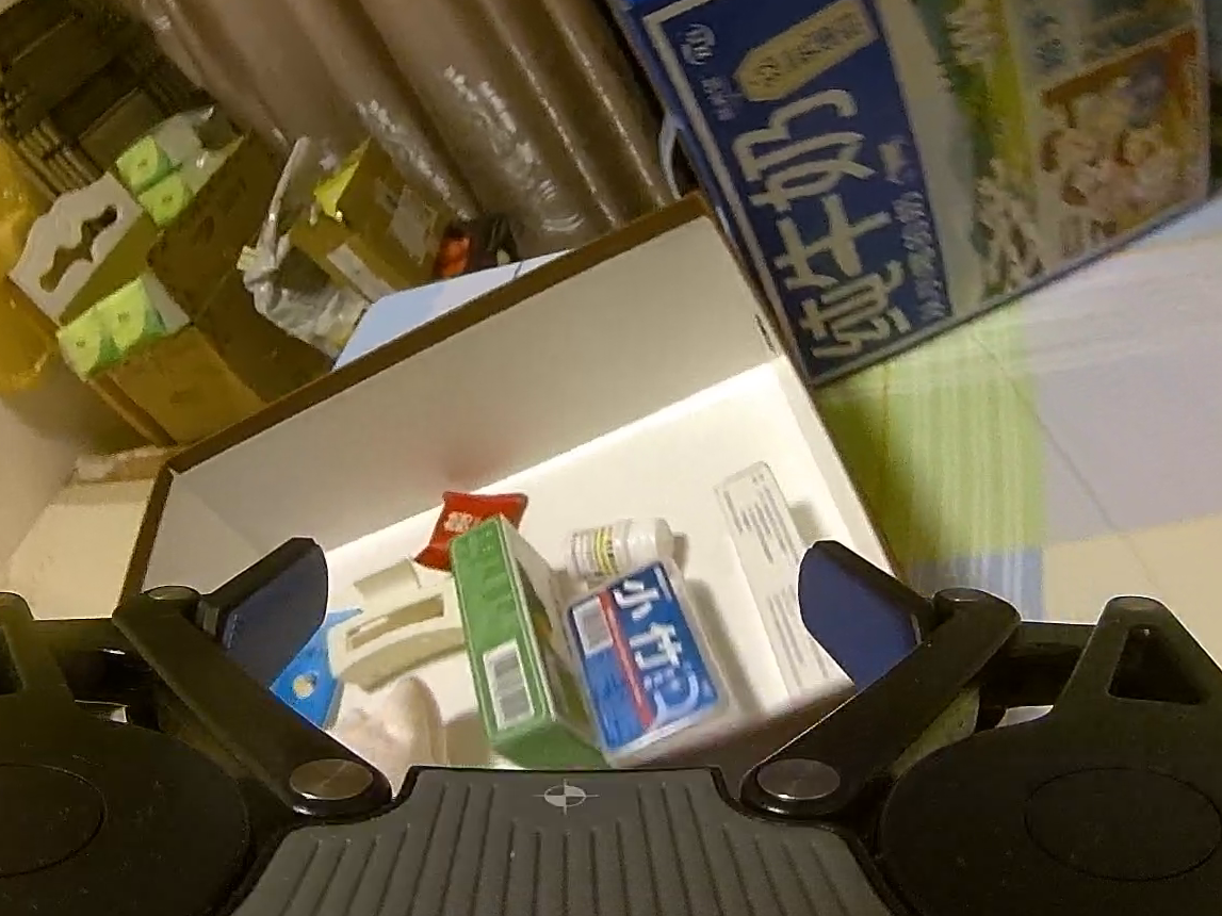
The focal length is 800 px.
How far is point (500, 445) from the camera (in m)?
0.443
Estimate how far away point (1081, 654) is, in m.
0.069
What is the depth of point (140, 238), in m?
1.330
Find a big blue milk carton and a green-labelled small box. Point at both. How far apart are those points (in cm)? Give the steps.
Big blue milk carton: at (924, 62), depth ≈ 28.9 cm
Green-labelled small box: at (533, 705), depth ≈ 28.4 cm
Difference in the image plane ≈ 30.0 cm
Depth difference = 28.9 − 28.4 = 0.5 cm
Total distance = √(difference in the image plane² + depth difference²) = √(30.0² + 0.5²) = 30.0 cm
